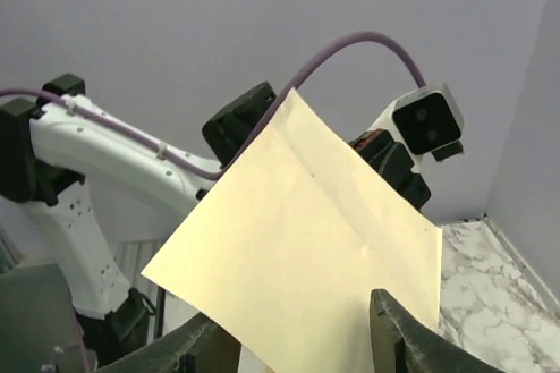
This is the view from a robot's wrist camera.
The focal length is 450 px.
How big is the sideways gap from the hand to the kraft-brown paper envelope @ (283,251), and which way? Left by 0.8 centimetres
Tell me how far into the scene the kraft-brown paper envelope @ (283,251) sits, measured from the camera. 14.8 centimetres
